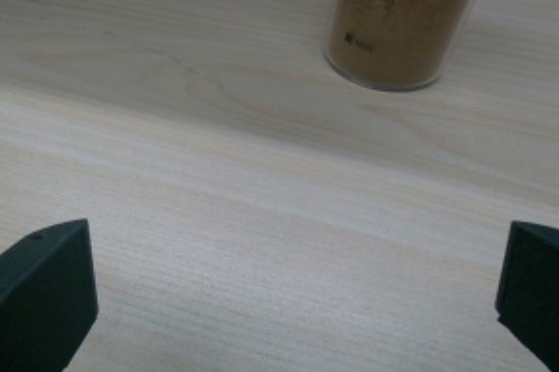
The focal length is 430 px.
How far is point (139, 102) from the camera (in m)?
0.191
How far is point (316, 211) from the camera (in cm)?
15.5
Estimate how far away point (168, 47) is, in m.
0.222
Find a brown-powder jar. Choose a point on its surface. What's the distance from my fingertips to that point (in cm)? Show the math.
Where the fingertips would meet: pixel (289, 229), depth ≈ 11.2 cm
Brown-powder jar: pixel (402, 8), depth ≈ 17.8 cm
Ahead = object depth - fingertip depth = 17.8 - 11.2 = 6.6 cm
Right of the fingertips ≈ 5.3 cm
Down from the fingertips ≈ -8.9 cm
Distance = √(ahead² + right² + down²) = √(6.6² + 5.3² + (-8.9)²) = 12.3 cm
